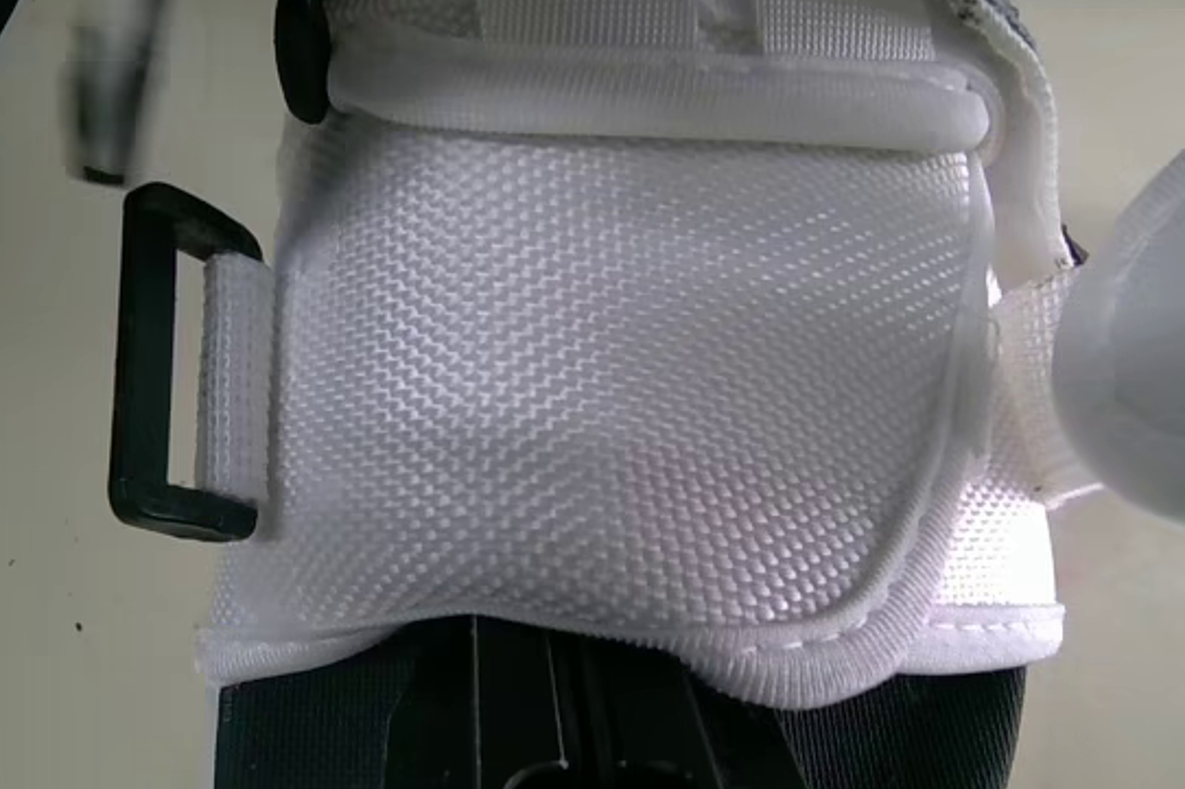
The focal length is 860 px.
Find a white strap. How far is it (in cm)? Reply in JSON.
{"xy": [239, 285], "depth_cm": 8.5}
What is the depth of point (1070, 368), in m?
0.076
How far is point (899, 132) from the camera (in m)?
0.085
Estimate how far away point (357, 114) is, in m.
0.086
